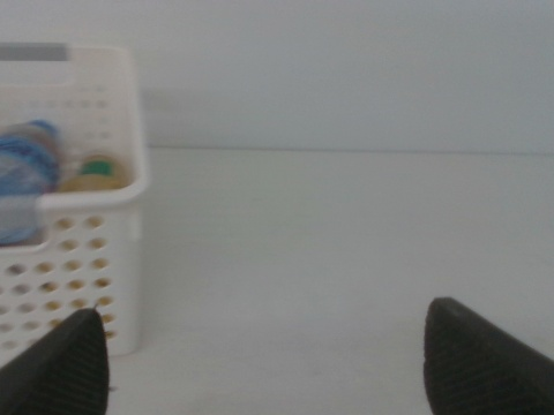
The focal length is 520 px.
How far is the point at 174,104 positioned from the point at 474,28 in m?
0.355

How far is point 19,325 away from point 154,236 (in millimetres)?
190

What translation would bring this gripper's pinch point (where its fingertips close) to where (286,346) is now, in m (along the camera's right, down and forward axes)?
(0.010, 0.074, 0.276)

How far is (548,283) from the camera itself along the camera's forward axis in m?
0.490

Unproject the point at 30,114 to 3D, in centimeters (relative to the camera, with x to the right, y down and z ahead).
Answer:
(-23.2, -8.8, 48.4)

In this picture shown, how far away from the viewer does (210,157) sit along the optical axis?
24.98 inches

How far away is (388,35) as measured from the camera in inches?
23.67

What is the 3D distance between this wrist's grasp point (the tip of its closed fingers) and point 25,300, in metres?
0.231

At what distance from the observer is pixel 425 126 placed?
26.71 inches

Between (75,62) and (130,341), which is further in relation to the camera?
(75,62)

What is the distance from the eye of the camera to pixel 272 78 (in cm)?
61.0

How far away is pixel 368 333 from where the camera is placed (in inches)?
16.37

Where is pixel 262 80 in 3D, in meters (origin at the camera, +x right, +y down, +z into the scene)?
(-0.017, -0.149, 0.610)

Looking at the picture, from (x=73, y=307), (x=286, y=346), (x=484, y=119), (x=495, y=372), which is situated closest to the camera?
(x=495, y=372)

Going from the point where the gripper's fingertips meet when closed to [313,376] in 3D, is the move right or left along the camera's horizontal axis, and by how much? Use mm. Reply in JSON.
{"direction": "right", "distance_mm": 28}

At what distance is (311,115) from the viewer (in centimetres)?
64.7

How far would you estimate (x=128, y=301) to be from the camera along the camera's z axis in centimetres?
32.8

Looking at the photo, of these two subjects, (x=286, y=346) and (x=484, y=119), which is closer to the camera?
(x=286, y=346)

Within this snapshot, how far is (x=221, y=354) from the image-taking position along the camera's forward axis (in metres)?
0.382

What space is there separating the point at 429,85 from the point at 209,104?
26.7 centimetres

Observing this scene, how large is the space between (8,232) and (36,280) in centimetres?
3.1

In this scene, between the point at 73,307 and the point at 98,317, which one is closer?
the point at 98,317

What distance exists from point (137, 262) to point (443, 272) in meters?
0.296

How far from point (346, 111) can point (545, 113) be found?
26.0 centimetres

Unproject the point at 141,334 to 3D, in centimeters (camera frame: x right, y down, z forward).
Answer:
(-10.2, 9.6, 38.9)

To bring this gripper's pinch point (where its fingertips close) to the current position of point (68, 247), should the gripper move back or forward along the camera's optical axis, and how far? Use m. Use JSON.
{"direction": "forward", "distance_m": 0.166}

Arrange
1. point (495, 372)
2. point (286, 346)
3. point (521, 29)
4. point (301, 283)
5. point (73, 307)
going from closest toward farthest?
point (495, 372) < point (73, 307) < point (286, 346) < point (301, 283) < point (521, 29)
